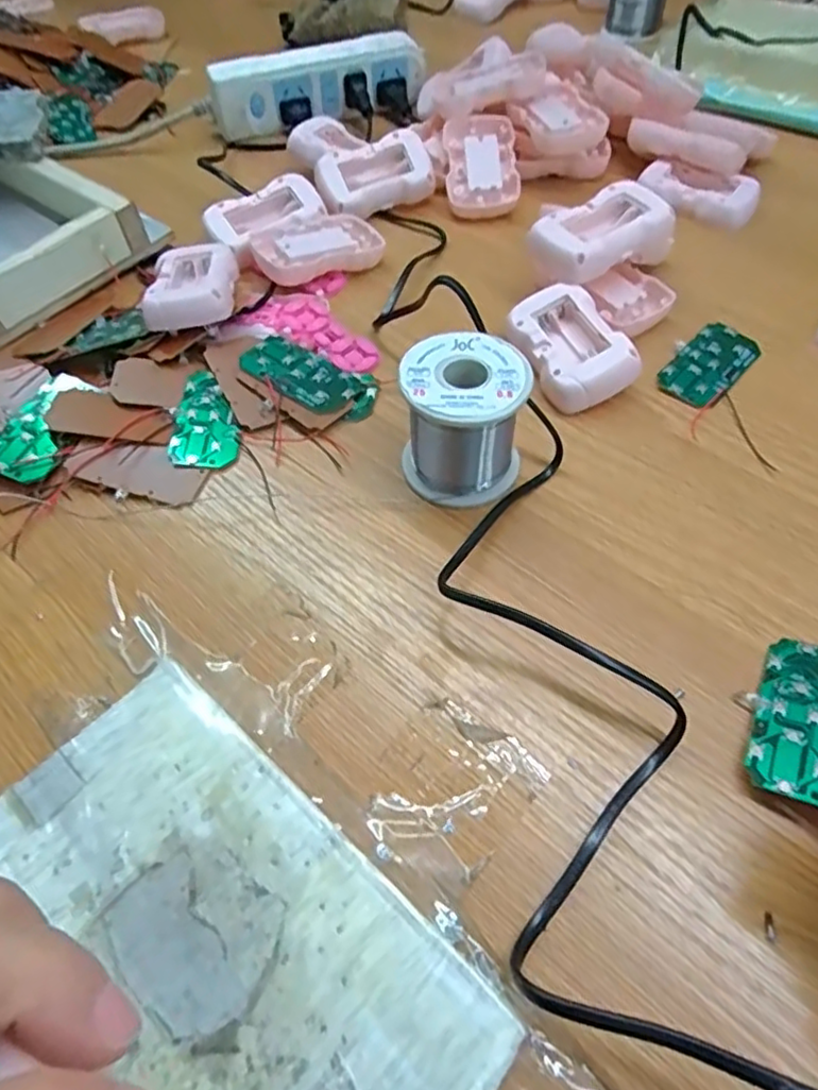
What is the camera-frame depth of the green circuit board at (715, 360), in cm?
40.1
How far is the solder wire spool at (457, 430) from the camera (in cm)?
33.8
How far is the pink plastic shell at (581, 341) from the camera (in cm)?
39.6
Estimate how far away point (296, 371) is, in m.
0.40
